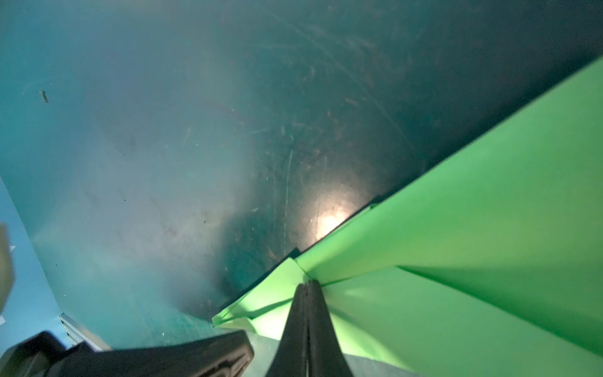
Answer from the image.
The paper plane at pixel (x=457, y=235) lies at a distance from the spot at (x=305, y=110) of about 62 millimetres.
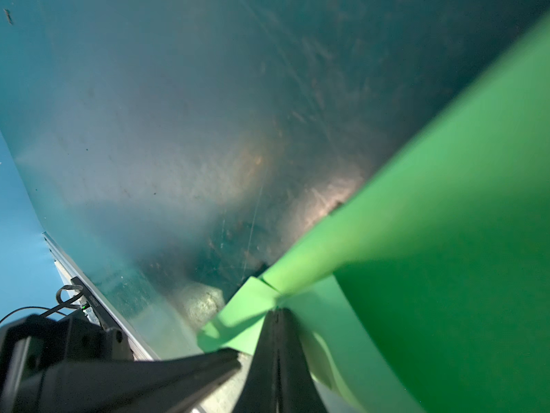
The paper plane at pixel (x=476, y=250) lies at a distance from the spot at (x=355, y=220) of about 26 millimetres.
